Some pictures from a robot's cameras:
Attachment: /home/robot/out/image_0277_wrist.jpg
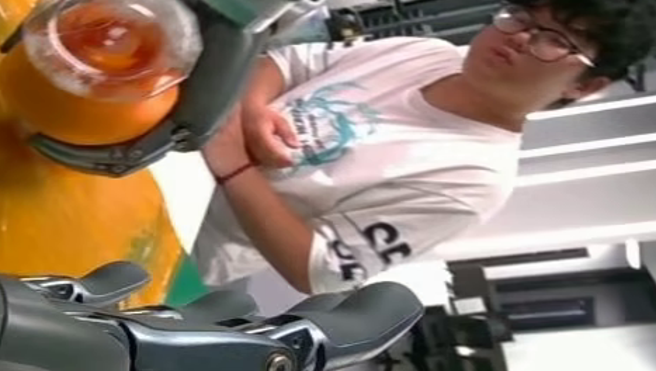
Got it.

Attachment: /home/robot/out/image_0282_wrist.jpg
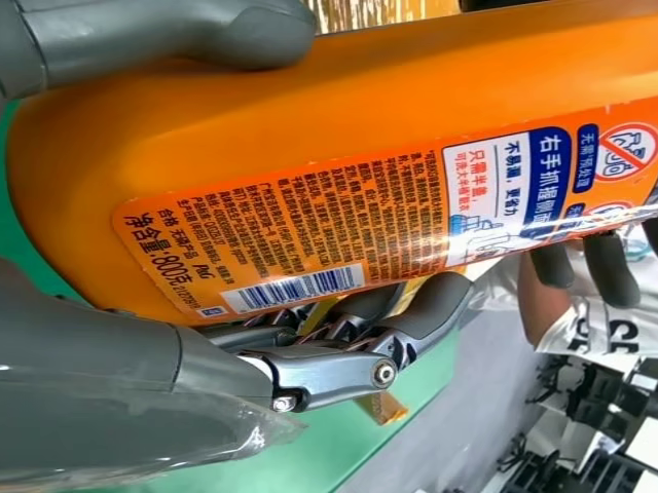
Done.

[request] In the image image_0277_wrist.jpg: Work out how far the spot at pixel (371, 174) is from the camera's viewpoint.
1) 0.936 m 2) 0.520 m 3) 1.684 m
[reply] 1) 0.936 m
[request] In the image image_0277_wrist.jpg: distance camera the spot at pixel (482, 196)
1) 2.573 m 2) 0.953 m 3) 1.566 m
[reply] 2) 0.953 m
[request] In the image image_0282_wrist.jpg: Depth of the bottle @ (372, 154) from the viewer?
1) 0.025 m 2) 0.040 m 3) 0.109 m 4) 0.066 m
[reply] 3) 0.109 m
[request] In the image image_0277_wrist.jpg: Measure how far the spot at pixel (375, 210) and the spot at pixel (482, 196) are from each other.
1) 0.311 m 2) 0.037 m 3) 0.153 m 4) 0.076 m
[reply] 3) 0.153 m
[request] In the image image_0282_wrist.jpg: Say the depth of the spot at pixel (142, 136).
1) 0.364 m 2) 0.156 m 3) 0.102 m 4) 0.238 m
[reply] 3) 0.102 m
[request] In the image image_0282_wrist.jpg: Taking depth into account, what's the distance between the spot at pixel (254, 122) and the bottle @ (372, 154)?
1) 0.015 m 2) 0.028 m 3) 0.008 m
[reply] 2) 0.028 m
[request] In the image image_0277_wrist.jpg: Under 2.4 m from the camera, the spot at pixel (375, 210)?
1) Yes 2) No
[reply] 1) Yes
